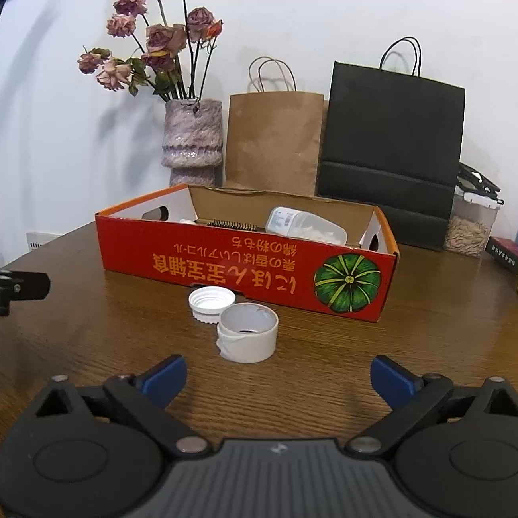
If the white cap @ (207, 303) were packed so it is in the same image column as the small white bottle @ (287, 222), would that mean pushing it left?
Answer: No.
Flicking between left and right images of a stereo camera here, which would appear to jump more: the white tape roll @ (247, 346) or the small white bottle @ (287, 222)?
Answer: The white tape roll.
In 'from the camera, the white cap @ (207, 303) is on the ___ of the small white bottle @ (287, 222)', which option is incorrect, right or left?
Answer: Right.
Panning which way, right or left, would carry the box @ (346, 281) out of view before it ever reaches the centre?
Answer: Left.
